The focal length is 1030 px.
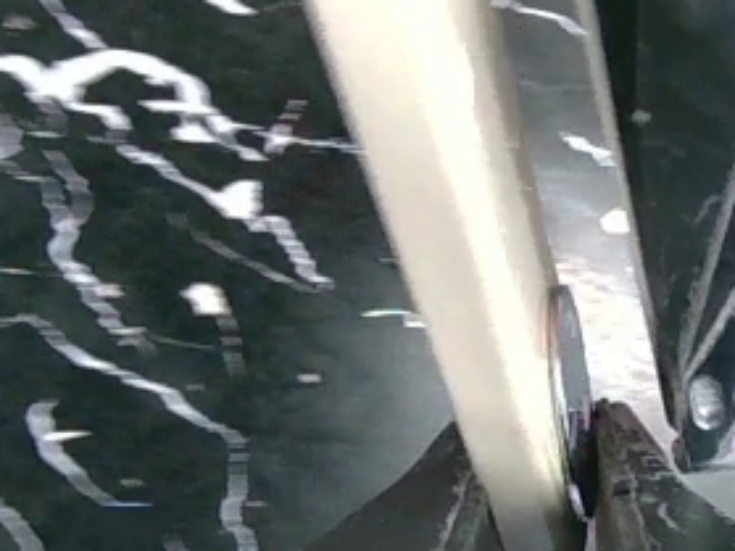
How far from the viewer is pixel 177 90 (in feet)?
0.704

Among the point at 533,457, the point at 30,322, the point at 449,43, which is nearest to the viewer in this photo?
the point at 449,43

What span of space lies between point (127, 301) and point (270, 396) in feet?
0.110

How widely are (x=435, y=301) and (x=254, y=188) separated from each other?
0.420 feet

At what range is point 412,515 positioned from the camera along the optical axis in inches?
3.94

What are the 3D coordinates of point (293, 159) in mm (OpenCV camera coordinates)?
(-14, -24, 218)

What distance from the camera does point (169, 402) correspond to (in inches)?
8.48

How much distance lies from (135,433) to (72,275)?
0.109 ft

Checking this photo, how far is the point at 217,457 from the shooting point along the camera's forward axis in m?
0.217

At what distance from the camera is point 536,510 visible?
0.362ft

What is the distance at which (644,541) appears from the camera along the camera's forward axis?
0.297 feet

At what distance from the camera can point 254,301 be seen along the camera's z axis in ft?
0.714

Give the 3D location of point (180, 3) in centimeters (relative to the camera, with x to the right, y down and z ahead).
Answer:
(-3.6, -5.4, 21.5)

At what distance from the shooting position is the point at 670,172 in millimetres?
105

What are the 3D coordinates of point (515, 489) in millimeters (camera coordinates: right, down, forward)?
(16, 23, 109)

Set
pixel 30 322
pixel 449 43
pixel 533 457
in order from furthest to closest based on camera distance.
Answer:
pixel 30 322
pixel 533 457
pixel 449 43

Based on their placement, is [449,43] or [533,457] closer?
[449,43]

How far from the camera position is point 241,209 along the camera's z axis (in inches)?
8.53

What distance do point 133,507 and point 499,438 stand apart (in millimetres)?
128

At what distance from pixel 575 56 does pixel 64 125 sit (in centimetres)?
10.6

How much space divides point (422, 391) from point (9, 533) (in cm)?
8.4
